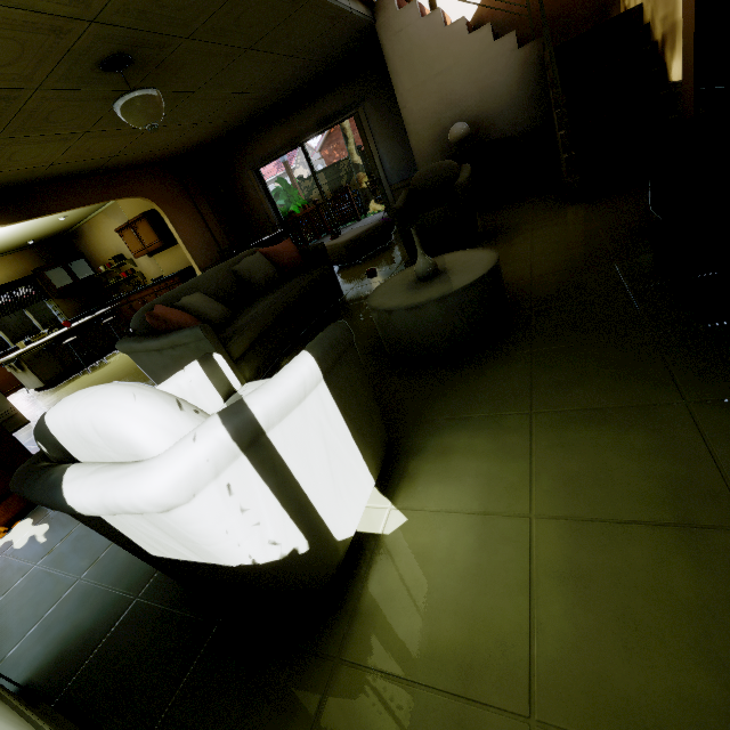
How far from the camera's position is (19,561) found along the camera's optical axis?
2.09m

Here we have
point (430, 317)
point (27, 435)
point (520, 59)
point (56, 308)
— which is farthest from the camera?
point (56, 308)

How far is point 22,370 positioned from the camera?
655 cm

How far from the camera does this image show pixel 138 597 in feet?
4.93

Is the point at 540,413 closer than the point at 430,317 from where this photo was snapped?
Yes

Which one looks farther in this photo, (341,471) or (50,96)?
(50,96)

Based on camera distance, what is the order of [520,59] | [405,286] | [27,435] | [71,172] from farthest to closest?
[71,172]
[520,59]
[27,435]
[405,286]

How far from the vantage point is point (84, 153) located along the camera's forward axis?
513cm

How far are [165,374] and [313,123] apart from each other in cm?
658

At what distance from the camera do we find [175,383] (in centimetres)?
149

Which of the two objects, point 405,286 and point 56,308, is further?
point 56,308

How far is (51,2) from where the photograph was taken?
7.97ft

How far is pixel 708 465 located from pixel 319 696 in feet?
4.16

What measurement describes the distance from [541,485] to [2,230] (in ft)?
32.9

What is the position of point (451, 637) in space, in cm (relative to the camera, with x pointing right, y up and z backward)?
(23, -71, -96)

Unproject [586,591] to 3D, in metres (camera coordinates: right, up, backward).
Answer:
(0.56, -0.57, -0.93)

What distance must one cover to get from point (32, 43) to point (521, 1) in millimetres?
6113

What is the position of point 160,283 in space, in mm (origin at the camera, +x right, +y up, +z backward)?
(-4904, 1953, -8742)

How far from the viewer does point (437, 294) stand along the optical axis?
2.08 meters

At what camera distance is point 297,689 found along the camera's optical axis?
991 mm

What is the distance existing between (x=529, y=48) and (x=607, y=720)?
6.58m

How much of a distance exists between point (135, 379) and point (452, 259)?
4386mm

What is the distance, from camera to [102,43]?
3.05 metres
